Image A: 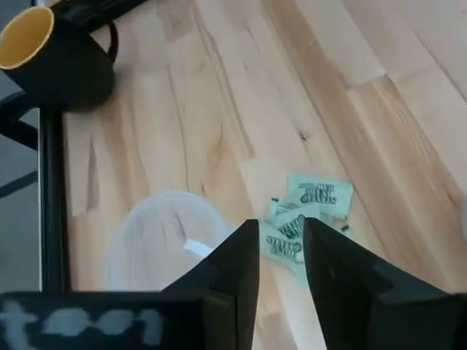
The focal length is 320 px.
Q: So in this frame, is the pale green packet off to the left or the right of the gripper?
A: right
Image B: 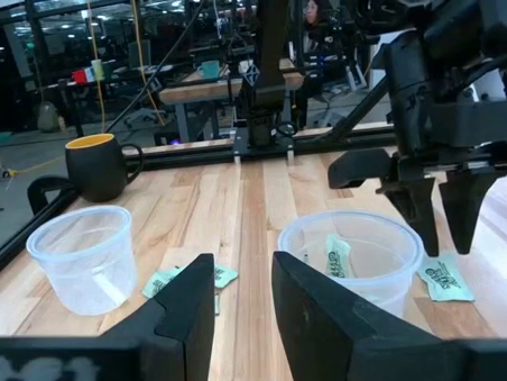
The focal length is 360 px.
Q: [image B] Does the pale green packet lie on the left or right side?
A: right
